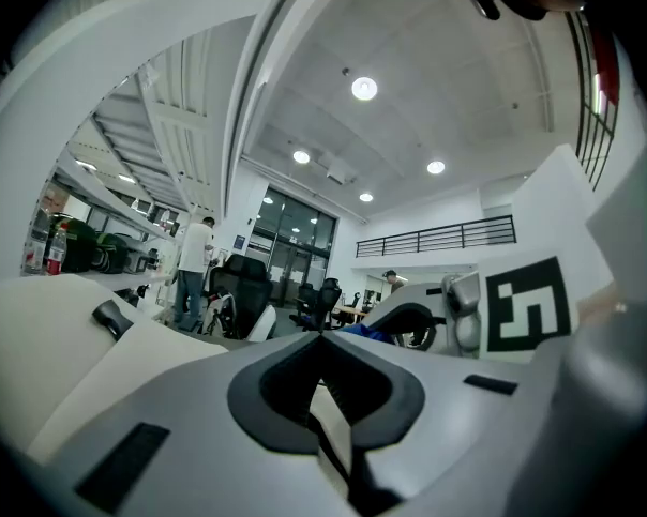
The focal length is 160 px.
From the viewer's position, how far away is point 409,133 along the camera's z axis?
147.13 inches

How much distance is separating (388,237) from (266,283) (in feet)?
19.39

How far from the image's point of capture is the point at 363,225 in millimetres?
7749

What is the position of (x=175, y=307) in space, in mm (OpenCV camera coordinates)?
(-2344, 806, 1959)

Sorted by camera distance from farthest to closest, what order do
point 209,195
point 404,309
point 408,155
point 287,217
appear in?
point 287,217
point 408,155
point 209,195
point 404,309

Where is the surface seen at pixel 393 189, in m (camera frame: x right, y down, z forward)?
(2.895, -2.803, 6.041)

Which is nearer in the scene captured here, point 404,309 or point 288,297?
point 404,309

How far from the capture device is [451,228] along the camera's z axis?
436.1 cm

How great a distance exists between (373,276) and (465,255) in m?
4.22

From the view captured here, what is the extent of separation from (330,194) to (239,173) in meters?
3.82

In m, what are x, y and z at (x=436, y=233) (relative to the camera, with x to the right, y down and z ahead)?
(3.748, -0.794, 4.718)

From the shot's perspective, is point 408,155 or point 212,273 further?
point 408,155

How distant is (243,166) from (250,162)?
44.5 cm

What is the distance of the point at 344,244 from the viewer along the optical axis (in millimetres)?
7176

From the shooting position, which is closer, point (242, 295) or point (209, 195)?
point (242, 295)

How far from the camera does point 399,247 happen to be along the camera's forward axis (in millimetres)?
5778

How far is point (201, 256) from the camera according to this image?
6.728 ft

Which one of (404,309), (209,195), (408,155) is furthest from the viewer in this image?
(408,155)

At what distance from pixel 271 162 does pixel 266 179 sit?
0.69m

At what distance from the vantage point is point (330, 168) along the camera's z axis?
4.94 meters

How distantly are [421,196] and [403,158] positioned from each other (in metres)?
1.89

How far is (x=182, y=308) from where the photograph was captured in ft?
6.61

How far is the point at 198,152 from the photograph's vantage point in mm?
1911
